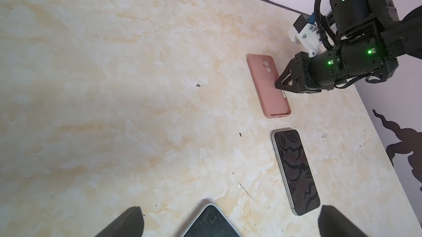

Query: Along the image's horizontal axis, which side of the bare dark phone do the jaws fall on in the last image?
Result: Left
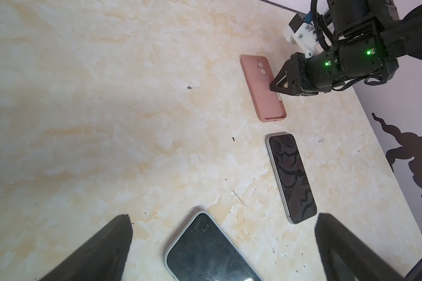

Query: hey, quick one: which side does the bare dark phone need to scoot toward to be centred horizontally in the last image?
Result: Left
